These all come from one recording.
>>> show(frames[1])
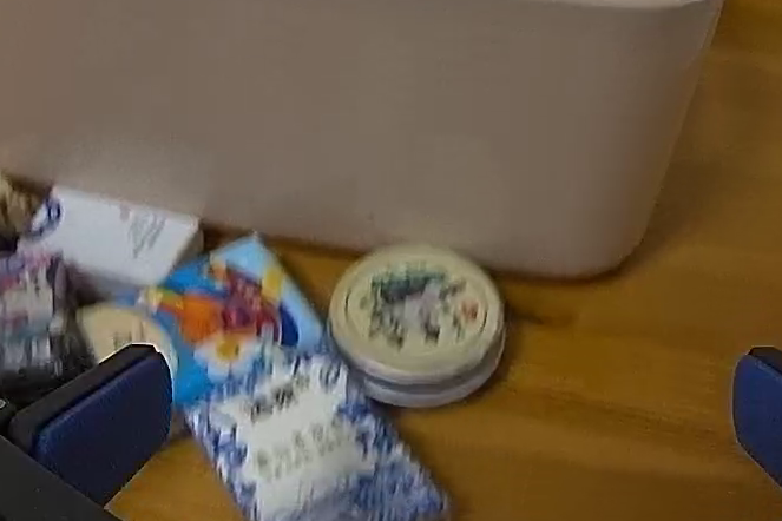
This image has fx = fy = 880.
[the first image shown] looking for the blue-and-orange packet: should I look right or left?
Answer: left
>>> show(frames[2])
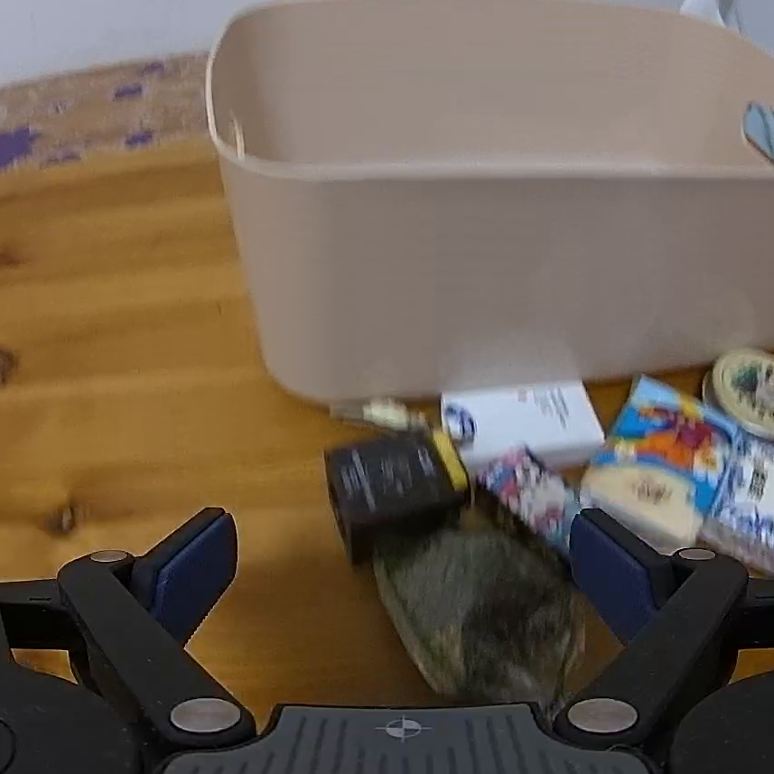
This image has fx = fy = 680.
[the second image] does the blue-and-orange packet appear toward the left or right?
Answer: right
